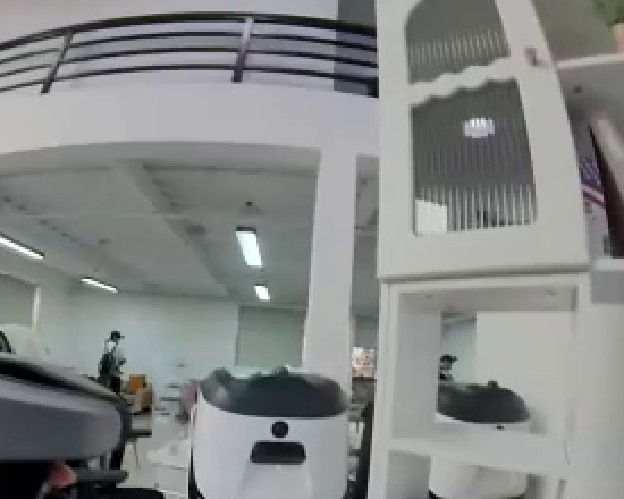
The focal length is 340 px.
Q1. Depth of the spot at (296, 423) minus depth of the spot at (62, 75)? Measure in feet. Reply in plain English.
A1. Approximately -4.8 feet.

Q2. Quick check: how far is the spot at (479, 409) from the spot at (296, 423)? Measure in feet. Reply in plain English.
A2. About 2.1 feet.

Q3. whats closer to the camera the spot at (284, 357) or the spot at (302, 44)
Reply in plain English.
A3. I'd say the spot at (302, 44).

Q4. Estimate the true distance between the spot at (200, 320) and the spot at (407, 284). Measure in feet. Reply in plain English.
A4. My estimate is 14.7 feet.

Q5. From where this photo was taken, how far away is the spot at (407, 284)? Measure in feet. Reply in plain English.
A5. Somewhere near 1.7 feet.

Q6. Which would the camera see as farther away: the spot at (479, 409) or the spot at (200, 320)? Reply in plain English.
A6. The spot at (200, 320) is farther.

